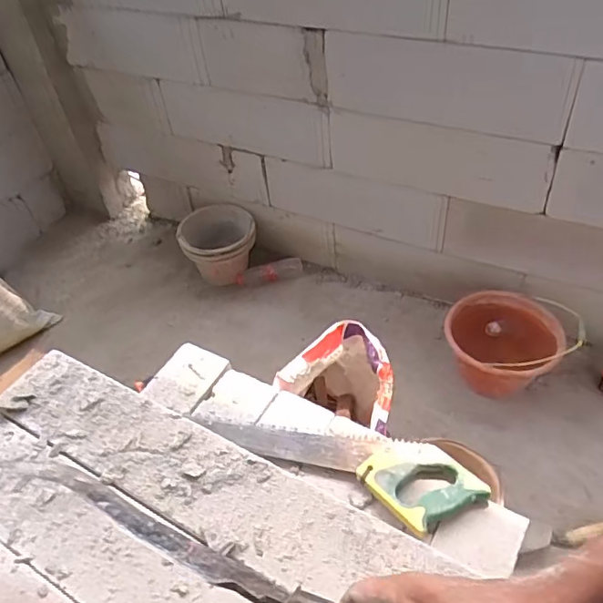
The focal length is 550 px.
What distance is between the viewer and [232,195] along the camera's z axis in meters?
1.897

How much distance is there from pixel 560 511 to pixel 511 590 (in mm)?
1107

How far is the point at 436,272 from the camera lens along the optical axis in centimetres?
169.3

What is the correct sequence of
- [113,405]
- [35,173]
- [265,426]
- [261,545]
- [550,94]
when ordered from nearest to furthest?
[261,545]
[113,405]
[265,426]
[550,94]
[35,173]

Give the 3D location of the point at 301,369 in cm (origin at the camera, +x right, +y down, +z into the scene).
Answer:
(0.1, 13.6, 110.1)

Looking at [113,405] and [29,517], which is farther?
[113,405]

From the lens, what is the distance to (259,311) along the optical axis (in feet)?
5.883

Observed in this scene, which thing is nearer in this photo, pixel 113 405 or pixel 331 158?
pixel 113 405

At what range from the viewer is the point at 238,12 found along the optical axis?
1.380m

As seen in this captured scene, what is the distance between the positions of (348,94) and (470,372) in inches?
32.06

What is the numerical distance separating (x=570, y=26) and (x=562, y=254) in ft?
1.937

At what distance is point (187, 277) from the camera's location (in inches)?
76.08

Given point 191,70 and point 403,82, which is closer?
point 403,82

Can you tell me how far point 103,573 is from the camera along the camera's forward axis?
515mm

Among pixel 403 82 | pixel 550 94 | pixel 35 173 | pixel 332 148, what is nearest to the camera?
pixel 550 94

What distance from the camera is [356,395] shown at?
1329mm

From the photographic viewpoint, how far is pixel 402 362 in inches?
63.79

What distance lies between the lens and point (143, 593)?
499mm

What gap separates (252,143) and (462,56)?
68.5 cm

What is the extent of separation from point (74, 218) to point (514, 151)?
165.8cm

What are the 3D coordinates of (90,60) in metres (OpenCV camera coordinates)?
(-0.655, -0.749, 1.705)

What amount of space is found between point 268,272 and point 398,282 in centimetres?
44.2

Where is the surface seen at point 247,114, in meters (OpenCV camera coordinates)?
(-0.156, -0.540, 1.582)
